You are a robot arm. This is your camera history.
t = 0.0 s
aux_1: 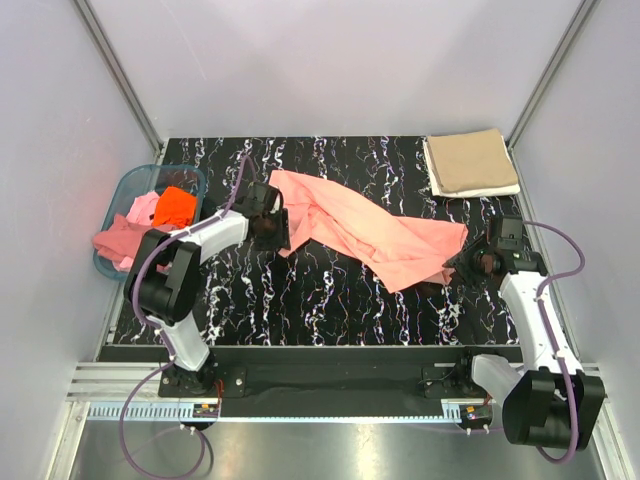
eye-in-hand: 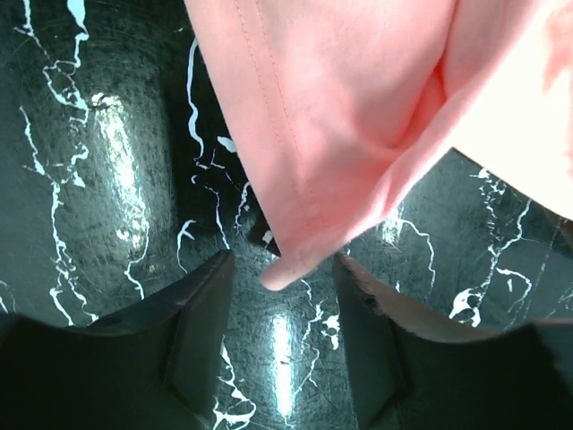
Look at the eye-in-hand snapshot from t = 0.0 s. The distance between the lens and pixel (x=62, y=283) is 16 centimetres.
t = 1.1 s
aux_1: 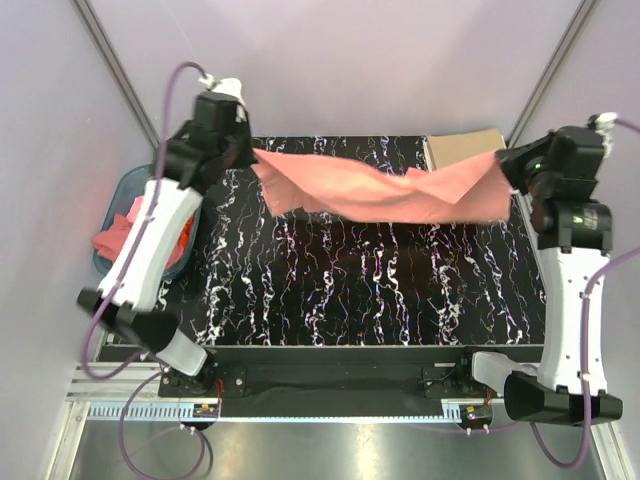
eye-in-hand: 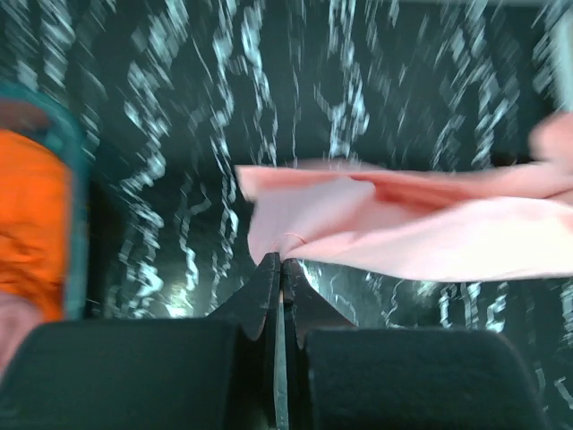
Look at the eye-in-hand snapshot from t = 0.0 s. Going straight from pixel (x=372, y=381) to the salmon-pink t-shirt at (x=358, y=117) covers 10 centimetres.
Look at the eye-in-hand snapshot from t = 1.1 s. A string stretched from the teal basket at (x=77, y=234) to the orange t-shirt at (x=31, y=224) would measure 7 centimetres.
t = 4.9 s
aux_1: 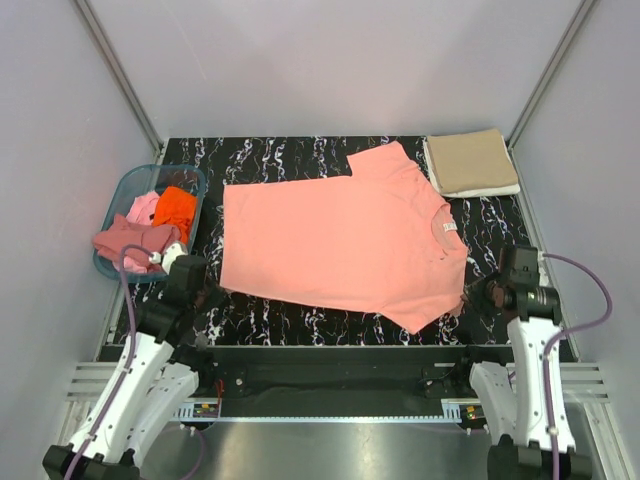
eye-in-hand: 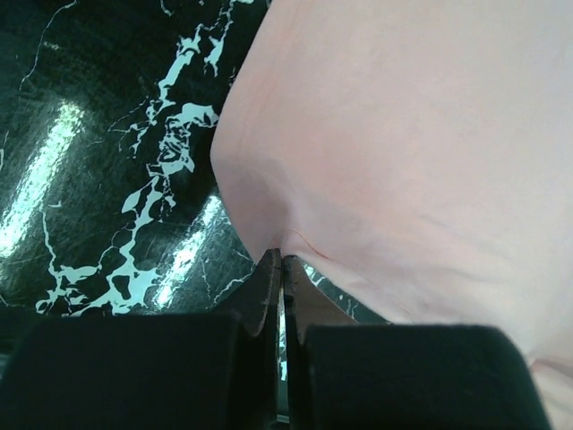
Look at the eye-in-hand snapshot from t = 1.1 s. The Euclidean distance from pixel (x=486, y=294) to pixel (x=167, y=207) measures 46 centimetres.
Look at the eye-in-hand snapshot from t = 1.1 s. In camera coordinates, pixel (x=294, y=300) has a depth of 9 centimetres.
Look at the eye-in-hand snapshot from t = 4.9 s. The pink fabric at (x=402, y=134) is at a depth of 28 centimetres.
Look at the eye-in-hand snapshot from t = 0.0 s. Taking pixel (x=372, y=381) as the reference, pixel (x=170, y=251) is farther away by 8 centimetres.
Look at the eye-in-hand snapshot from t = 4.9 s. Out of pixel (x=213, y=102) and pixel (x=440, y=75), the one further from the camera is pixel (x=440, y=75).
